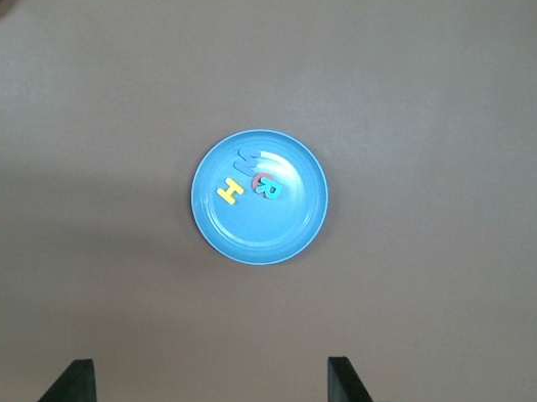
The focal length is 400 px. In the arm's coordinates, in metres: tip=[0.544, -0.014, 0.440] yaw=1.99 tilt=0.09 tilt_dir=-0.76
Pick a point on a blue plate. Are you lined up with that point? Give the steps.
Blue plate: at (260, 199)
Spot straight below the gripper: (253, 215)
Offset right in the picture ≈ 0.010 m
Offset up in the picture ≈ 0.023 m
Picture right, in the arm's axes = (cos(yaw), sin(yaw)) = (cos(1.99), sin(1.99)) = (-0.407, 0.913)
Picture up, in the arm's axes = (-sin(yaw), cos(yaw)) = (-0.913, -0.407)
Move = offset right × picture right + offset up × picture up = 0.010 × (-0.407, 0.913) + 0.023 × (-0.913, -0.407) = (-0.025, 0.000) m
Goal = tip + move = (0.544, -0.014) + (-0.025, 0.000) = (0.519, -0.014) m
Distance to move = √((-0.025)² + 0.000²) = 0.025 m
Lined up (within 0.02 m)? 0.025 ≥ 0.02, so no
